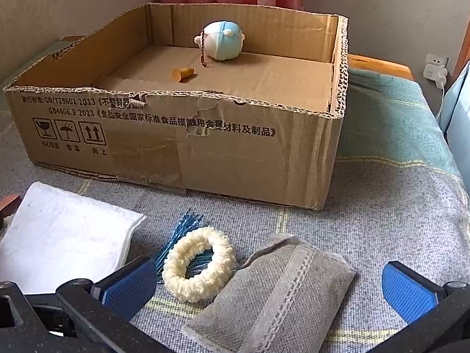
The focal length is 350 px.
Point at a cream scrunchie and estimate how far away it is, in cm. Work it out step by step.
Pixel: (200, 288)
Edges: (173, 296), (225, 234)
Size in the image = sqrt((225 - 173)**2 + (296 - 234)**2) = 81 px
True size ~ 4.4 cm
Depth = focal length * true size / size in the image = 350 * 4.4 / 81 = 19.0 cm
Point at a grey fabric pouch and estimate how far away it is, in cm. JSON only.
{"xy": [278, 306], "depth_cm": 16.5}
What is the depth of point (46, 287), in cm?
16.2
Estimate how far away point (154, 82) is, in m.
0.325
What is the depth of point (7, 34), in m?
0.369
